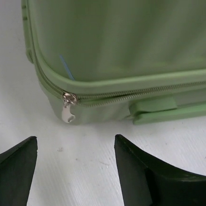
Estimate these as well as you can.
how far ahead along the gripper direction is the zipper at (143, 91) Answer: 1.4 in
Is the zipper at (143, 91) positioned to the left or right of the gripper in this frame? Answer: right
